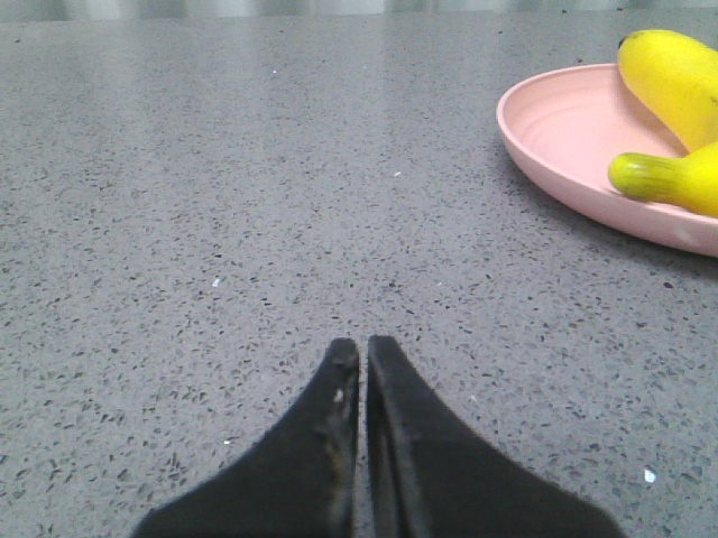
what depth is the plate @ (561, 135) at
~0.325 m.
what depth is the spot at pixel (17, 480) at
~0.151 m.
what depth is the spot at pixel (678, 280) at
~0.220 m.
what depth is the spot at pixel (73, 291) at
~0.218 m.
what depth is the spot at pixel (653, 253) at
~0.236 m.
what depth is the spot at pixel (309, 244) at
~0.244 m.
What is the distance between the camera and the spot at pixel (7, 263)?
~0.234 m.
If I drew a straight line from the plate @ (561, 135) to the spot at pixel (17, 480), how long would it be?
~0.302 m.
